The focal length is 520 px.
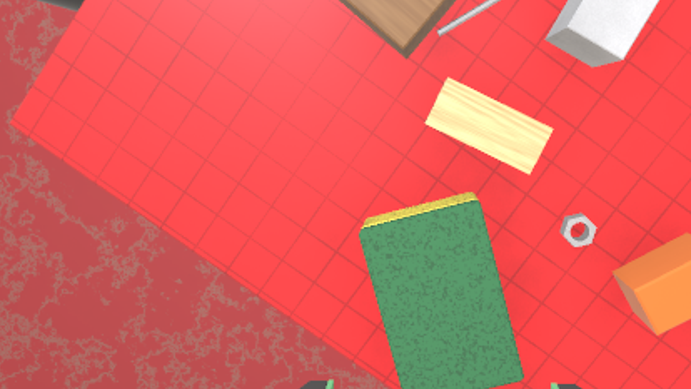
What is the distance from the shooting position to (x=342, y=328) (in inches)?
12.31

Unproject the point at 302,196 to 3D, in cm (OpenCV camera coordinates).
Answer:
(-2.3, 0.1, 30.3)

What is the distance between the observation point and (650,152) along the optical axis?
0.27 metres

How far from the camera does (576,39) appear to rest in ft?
0.77

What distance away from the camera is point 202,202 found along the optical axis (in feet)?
1.03

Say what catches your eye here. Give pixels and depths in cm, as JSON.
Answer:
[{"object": "sponge", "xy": [441, 299], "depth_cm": 26.9}, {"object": "nut", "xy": [585, 236], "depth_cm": 27.8}, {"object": "block", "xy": [488, 126], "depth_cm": 25.5}]

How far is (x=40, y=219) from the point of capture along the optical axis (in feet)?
3.66

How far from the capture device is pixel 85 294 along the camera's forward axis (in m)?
1.13

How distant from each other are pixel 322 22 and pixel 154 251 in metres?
0.91

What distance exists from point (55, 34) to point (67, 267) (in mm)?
455

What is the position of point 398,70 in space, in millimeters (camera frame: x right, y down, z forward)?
(29, -68, 284)

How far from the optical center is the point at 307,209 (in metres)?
0.30

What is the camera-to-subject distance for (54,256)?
1.12m
